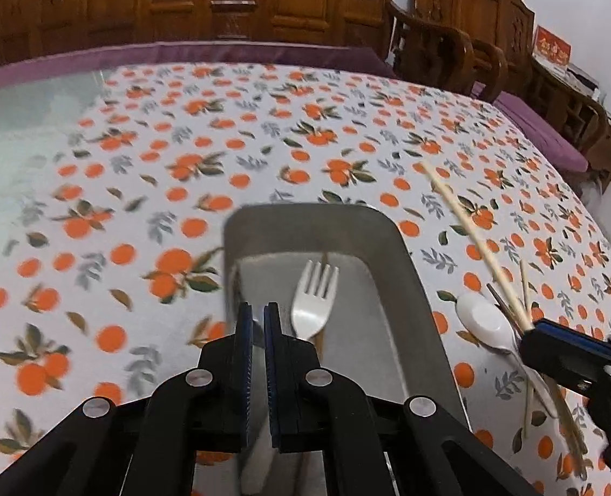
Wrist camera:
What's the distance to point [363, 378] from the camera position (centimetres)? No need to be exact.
Roughly 21 centimetres.
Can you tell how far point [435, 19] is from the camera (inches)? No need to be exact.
Roughly 42 inches.
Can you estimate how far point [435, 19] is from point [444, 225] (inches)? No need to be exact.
Roughly 49 inches.
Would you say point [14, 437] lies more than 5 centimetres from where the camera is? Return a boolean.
True
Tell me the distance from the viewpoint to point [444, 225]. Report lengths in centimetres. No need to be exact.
Roughly 33 centimetres.
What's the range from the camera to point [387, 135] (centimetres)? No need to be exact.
Roughly 44 centimetres.
